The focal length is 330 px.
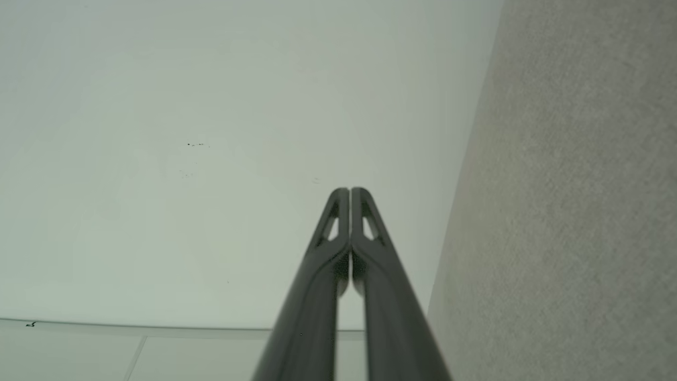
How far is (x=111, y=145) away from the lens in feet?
2.16

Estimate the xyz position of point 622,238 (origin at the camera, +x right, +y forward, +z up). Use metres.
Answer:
(0.146, 0.161, -0.025)

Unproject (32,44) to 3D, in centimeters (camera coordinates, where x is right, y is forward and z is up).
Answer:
(-52.0, 53.5, 24.7)

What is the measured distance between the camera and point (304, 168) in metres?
0.69

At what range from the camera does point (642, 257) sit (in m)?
0.15

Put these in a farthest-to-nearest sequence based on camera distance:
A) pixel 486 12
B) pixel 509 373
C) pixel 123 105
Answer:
pixel 123 105 → pixel 486 12 → pixel 509 373

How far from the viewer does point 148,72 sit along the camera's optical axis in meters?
0.58

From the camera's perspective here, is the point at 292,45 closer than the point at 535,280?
No

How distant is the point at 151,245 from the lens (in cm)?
79.8

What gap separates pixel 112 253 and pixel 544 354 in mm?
915

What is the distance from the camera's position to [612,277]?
16.9 cm

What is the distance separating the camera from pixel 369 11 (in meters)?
0.51

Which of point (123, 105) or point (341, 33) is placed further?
point (123, 105)

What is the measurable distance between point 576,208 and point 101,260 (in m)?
0.99

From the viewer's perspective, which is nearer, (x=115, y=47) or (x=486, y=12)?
(x=486, y=12)

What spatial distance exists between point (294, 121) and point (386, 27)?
0.775 feet

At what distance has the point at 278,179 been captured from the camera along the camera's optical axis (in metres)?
0.70

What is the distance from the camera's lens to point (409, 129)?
62.9cm

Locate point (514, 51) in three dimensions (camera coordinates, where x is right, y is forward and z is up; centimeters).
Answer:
(15.4, 27.5, 12.1)

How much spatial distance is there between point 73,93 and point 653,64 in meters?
0.79

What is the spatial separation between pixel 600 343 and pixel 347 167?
54.3 centimetres

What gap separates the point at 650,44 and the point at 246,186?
0.67 metres

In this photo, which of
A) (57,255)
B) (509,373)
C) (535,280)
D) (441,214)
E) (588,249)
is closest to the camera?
(588,249)
